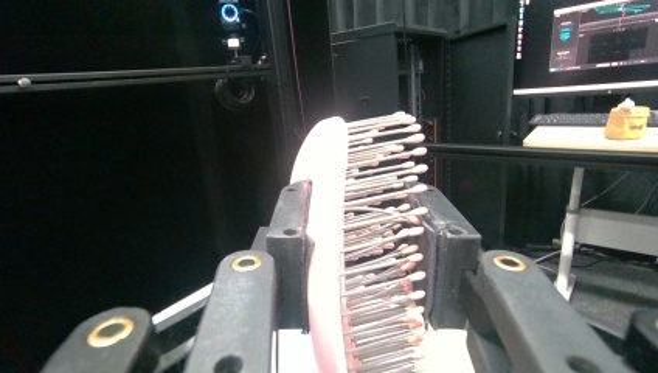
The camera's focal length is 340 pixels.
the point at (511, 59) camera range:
49.7 inches.
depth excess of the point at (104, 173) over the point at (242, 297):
37.0 inches.
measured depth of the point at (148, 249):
44.8 inches.
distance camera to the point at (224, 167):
51.5 inches.
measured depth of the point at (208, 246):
51.6 inches.
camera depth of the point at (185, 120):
45.9 inches.
